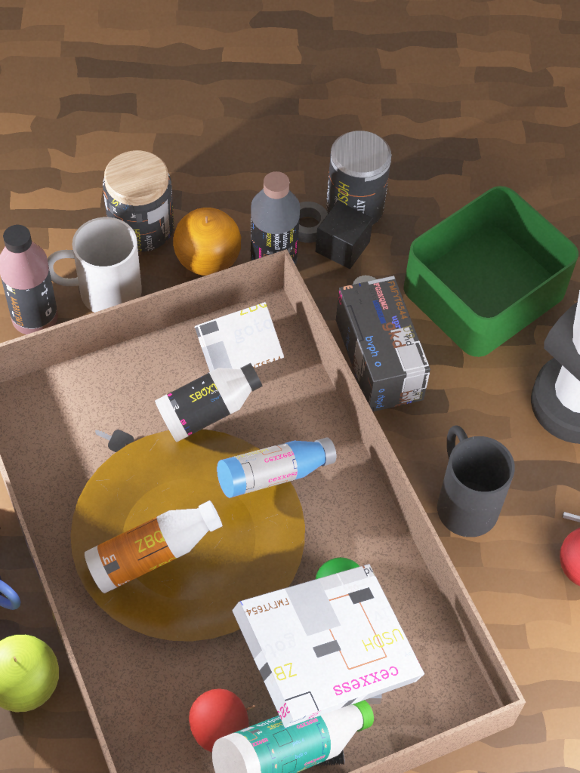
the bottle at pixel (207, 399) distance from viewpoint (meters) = 1.54
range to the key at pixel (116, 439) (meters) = 1.59
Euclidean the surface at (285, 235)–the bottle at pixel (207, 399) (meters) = 0.24
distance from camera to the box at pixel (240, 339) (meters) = 1.63
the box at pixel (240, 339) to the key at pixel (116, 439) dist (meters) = 0.19
